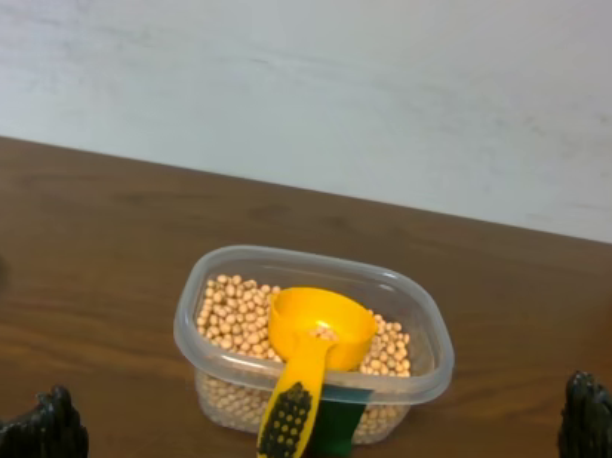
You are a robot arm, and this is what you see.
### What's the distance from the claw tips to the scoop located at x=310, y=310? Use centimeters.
21.6 cm.

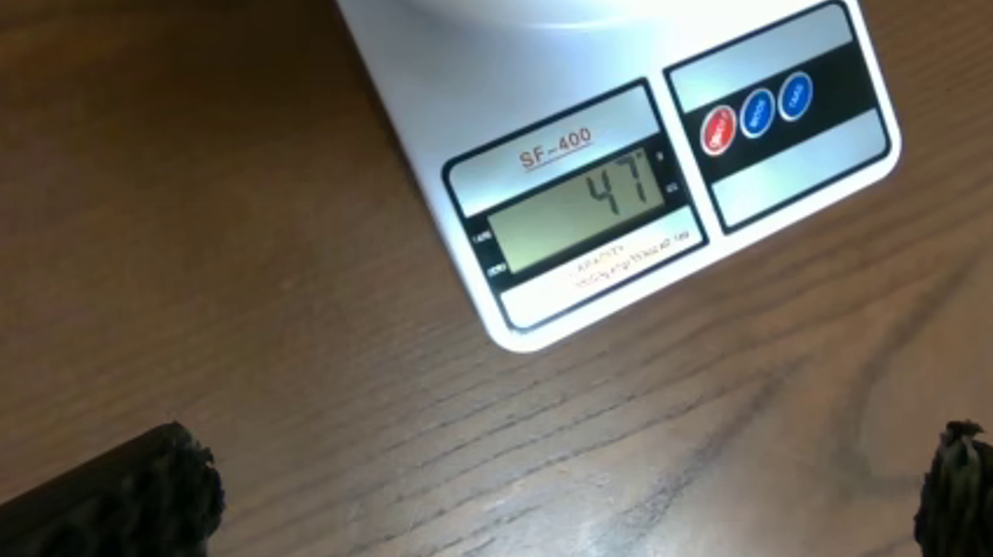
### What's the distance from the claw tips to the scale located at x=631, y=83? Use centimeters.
15.2 cm.

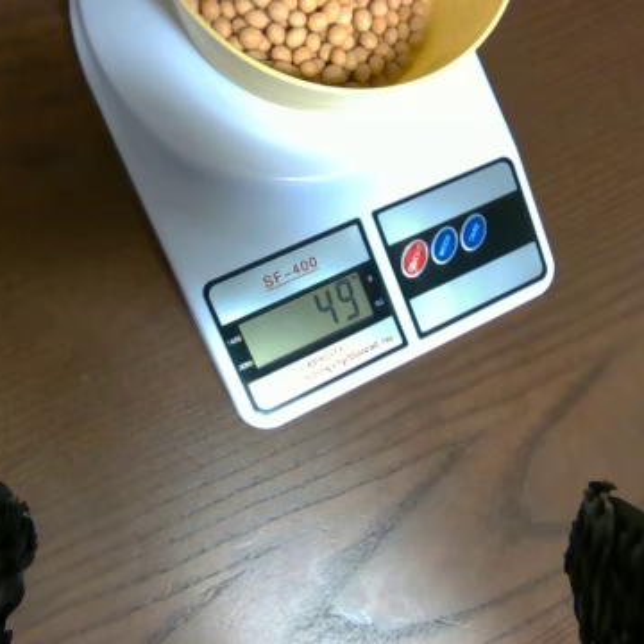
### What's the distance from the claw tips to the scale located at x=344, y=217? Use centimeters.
15.3 cm.

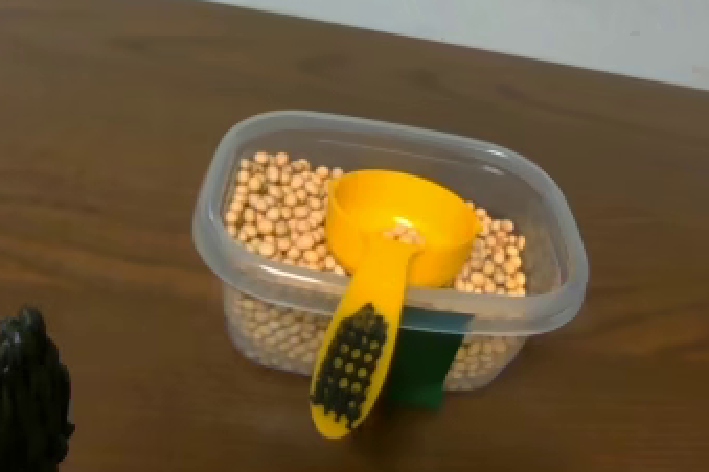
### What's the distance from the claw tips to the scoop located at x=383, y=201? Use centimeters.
21.7 cm.

